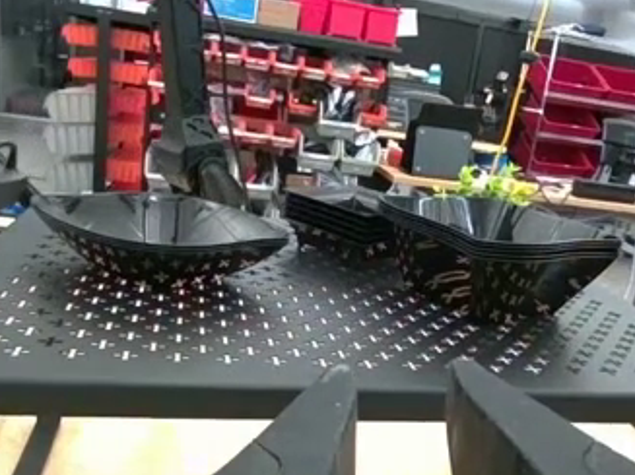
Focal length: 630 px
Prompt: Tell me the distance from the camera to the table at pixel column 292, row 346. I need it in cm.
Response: The camera's distance to the table at pixel column 292, row 346 comes out to 22.5 centimetres.

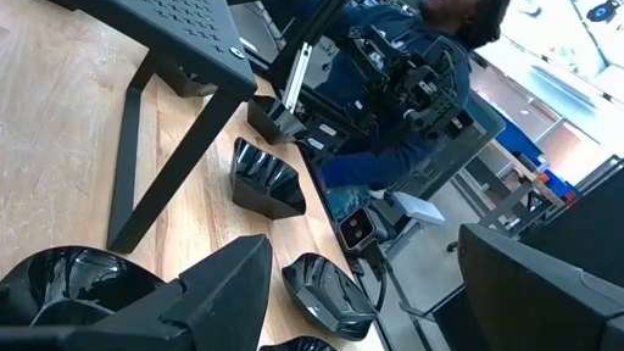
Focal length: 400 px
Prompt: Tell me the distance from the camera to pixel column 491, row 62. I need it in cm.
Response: The camera's distance to pixel column 491, row 62 comes out to 387.5 centimetres.

